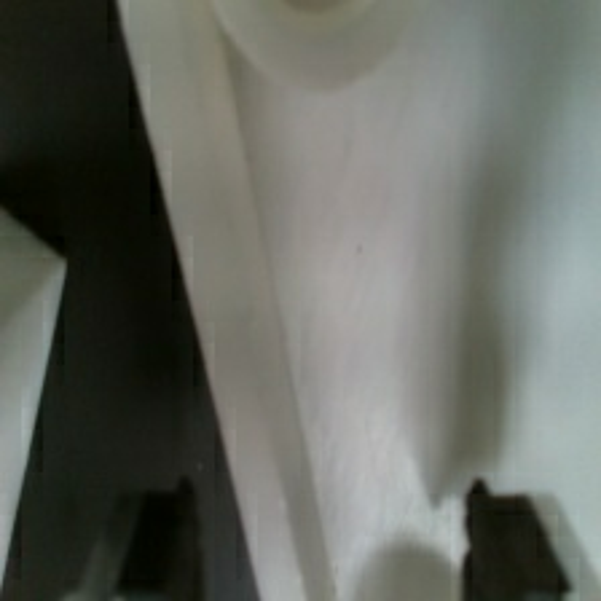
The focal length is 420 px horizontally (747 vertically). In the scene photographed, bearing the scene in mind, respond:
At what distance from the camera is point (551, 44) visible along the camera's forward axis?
77 mm

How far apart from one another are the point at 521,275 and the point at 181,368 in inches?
2.76

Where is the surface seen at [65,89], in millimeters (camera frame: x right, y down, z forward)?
(-45, -22, 80)

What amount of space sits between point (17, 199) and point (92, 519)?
0.138 feet

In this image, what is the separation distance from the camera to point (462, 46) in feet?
0.25

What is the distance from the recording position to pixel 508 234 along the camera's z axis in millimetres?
83

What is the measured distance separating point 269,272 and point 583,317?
6.3 cm

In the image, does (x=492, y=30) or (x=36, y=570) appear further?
(x=36, y=570)

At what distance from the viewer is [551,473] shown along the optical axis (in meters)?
0.09

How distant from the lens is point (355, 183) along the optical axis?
0.08m

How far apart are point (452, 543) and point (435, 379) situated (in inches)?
0.89

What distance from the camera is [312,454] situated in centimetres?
9.0

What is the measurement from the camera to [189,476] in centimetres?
9.4

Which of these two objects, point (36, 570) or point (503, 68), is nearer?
point (503, 68)

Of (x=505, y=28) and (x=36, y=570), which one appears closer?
(x=505, y=28)

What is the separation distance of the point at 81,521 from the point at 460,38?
98mm

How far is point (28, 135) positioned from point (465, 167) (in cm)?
8.4

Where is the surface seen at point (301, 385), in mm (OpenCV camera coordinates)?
(-1, 10, 87)

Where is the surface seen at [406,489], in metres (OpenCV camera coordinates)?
(0.022, 0.024, 0.091)

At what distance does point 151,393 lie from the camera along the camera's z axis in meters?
0.09

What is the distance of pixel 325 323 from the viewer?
85mm
